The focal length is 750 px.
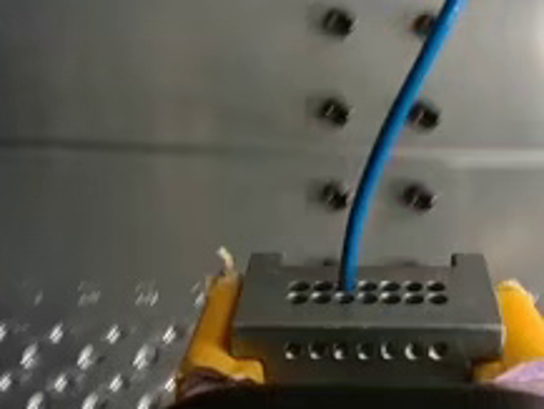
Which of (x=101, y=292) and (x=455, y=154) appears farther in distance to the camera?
(x=101, y=292)

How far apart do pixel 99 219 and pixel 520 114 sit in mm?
150

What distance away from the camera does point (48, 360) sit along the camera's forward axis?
11.33 inches

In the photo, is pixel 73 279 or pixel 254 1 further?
pixel 73 279

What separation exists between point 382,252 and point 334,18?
0.274 feet

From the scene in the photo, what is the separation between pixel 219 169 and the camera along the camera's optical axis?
26.3 centimetres

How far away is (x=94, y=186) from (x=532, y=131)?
15.3cm

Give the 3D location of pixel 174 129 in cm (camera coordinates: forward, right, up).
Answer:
(26.0, -3.3, 2.5)

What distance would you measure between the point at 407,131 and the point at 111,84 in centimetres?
10.0

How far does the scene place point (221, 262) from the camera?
27.3 cm

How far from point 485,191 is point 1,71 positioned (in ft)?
0.549

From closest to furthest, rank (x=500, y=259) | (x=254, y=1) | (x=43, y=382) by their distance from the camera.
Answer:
(x=254, y=1) → (x=500, y=259) → (x=43, y=382)

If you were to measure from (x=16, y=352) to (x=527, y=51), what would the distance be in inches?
8.29

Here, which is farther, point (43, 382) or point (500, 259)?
point (43, 382)

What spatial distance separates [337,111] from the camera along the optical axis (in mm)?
255

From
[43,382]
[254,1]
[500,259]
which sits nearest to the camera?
[254,1]

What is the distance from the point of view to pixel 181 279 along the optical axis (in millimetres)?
276

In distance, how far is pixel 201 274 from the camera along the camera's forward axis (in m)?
0.275

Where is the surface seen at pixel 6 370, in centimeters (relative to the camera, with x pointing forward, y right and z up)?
(29.0, -9.6, -6.0)

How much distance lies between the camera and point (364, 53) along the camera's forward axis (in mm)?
249

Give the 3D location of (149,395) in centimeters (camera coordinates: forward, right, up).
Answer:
(29.0, -4.5, -7.1)

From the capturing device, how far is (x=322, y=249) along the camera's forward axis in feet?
0.886

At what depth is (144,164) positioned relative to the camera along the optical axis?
264 millimetres
